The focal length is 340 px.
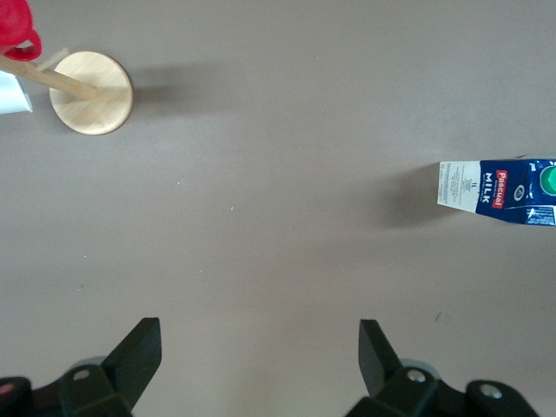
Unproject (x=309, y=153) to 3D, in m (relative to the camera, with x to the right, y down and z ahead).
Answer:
(0.047, -0.096, 0.547)

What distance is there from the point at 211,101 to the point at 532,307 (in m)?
0.655

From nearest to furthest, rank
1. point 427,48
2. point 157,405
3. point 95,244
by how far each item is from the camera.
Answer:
point 427,48 → point 95,244 → point 157,405

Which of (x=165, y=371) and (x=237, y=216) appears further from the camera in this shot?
(x=165, y=371)

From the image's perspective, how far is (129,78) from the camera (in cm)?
52.7

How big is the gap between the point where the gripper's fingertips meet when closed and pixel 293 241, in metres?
0.404

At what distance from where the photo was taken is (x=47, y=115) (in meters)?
0.534

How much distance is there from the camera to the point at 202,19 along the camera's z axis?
516 millimetres

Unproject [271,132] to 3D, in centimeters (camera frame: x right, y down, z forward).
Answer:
(-1.5, -12.8, 54.1)

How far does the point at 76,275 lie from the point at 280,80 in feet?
1.552

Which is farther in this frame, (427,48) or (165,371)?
(165,371)

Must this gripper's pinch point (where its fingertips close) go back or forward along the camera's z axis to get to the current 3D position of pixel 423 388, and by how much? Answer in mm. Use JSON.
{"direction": "back", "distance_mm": 66}

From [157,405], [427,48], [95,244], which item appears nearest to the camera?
[427,48]

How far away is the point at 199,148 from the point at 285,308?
0.308 meters

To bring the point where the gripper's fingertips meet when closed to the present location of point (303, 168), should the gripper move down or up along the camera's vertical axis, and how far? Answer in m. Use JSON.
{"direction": "up", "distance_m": 0.133}

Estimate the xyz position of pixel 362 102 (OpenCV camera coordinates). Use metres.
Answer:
(0.131, -0.176, 0.536)

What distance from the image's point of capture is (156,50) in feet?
1.711

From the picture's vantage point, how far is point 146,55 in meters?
0.523

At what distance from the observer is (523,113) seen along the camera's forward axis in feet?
1.776

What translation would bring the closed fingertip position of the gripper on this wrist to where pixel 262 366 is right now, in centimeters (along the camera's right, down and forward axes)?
(-2.2, 21.3, 43.6)

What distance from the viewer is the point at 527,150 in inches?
21.64

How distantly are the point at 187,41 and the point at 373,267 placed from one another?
47.4 cm

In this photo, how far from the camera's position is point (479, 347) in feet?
1.966

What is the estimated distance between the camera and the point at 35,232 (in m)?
0.561

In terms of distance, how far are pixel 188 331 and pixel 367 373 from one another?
516 millimetres

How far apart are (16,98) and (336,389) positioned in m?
0.652
